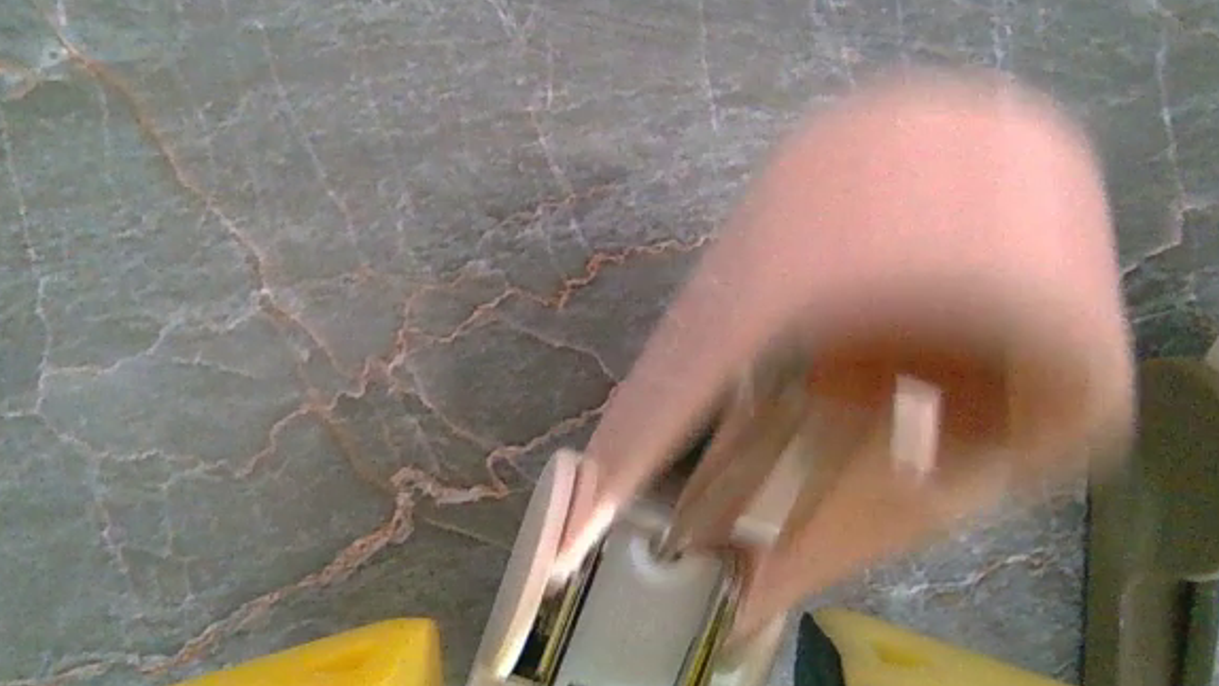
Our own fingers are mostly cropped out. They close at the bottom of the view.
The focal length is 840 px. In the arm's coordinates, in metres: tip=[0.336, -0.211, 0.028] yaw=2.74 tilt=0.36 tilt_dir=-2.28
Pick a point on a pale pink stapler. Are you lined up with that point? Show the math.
Pale pink stapler: at (631, 627)
Where the gripper would land: (609, 659)
Gap right in the image ≈ 0.002 m
Gap up in the image ≈ 0.005 m
Image right, in the arm's axes = (cos(yaw), sin(yaw)) = (cos(2.74), sin(2.74)) = (-0.920, 0.391)
Image up, in the arm's axes = (-sin(yaw), cos(yaw)) = (-0.391, -0.920)
Move = gap right · image right + gap up · image up = 0.002 · (-0.920, 0.391) + 0.005 · (-0.391, -0.920) = (-0.004, -0.004) m
Goal = tip + move = (0.336, -0.211) + (-0.004, -0.004) = (0.332, -0.215) m
Distance to move = √((-0.004)² + (-0.004)²) = 0.006 m
Lined up (within 0.02 m)? 0.006 < 0.02, so yes
